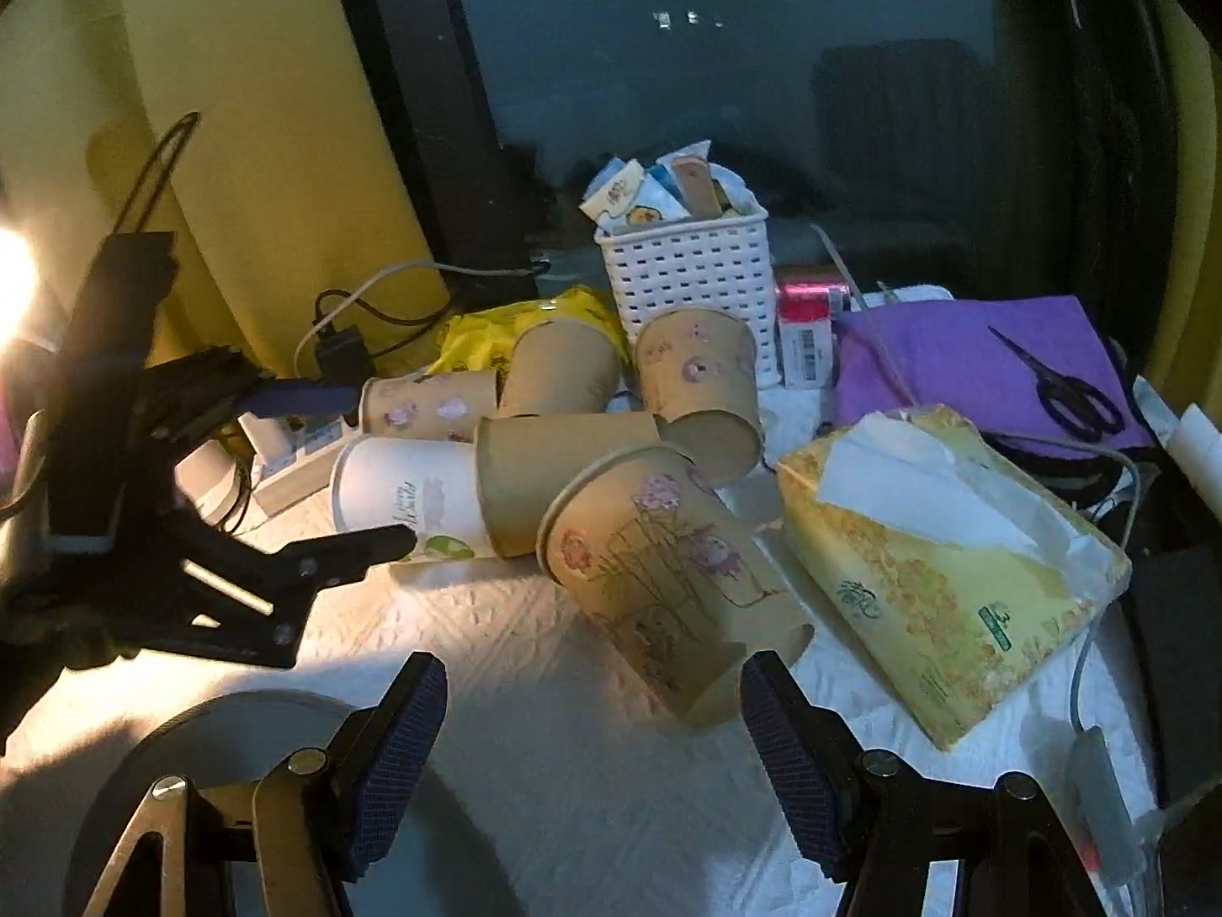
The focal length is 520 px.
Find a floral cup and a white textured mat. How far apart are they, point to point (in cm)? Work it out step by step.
Floral cup: pixel (667, 577), depth ≈ 15.4 cm
White textured mat: pixel (600, 813), depth ≈ 16.0 cm
Offset in the image plane ≈ 8.7 cm
Depth offset = 16.0 − 15.4 = 0.6 cm
Straight-line distance = √(offset in the image plane² + depth offset²) = √(8.7² + 0.6²) = 8.7 cm
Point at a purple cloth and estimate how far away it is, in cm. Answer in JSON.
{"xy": [970, 366], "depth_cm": 22.4}
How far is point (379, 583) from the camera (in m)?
0.271
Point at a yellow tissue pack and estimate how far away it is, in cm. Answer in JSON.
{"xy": [945, 568], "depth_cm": 12.7}
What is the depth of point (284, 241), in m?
0.306
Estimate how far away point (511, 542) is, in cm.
22.7
